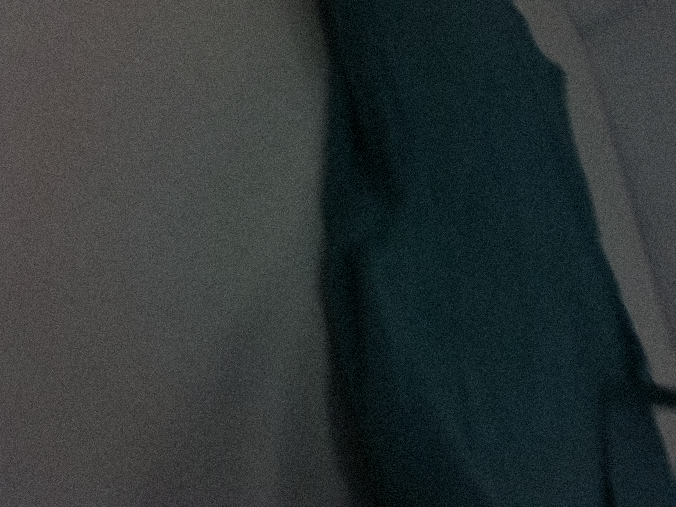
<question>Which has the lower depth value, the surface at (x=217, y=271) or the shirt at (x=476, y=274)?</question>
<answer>The surface at (x=217, y=271)</answer>
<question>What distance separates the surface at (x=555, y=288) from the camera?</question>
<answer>About 19.5 in</answer>
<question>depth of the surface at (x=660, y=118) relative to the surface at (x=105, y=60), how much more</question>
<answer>About 30.7 in</answer>
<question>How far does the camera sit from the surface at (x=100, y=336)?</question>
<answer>About 6.4 in</answer>
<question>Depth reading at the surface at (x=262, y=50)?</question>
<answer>About 10.7 in</answer>
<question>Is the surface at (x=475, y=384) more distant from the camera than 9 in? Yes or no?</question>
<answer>Yes</answer>
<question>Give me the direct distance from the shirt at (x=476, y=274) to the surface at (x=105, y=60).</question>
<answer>About 9.5 in</answer>
